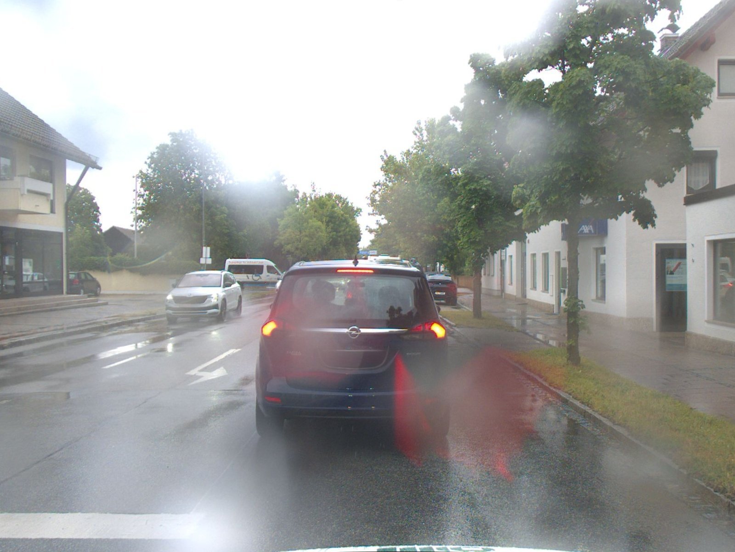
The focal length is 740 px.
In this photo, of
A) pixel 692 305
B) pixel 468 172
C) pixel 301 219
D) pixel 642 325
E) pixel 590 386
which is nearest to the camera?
pixel 590 386

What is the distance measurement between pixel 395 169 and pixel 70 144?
22.0 meters

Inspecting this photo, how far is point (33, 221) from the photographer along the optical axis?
1211 inches

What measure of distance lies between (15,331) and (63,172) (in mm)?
15163

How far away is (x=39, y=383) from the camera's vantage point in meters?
10.8

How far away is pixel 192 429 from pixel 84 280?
126ft

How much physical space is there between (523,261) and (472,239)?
17.5 m

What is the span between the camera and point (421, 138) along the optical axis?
171 ft

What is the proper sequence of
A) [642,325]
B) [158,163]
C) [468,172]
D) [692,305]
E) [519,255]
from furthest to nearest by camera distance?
[158,163], [519,255], [468,172], [642,325], [692,305]

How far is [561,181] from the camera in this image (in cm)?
1143

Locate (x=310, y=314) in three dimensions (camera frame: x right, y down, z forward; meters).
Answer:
(-0.48, 0.31, 6.31)

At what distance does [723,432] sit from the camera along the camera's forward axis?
22.7 ft

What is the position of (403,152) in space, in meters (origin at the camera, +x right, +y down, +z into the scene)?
(2.59, -8.54, 53.71)

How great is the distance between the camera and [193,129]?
52862mm

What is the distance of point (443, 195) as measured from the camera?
25086mm

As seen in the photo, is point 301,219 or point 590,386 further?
point 301,219

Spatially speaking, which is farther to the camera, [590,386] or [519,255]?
[519,255]

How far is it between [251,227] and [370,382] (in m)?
47.7

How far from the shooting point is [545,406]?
874 centimetres

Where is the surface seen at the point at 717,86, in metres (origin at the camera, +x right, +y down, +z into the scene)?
(4.90, -2.52, 10.19)

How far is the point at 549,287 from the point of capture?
107 ft

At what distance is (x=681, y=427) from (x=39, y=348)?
13.6 metres
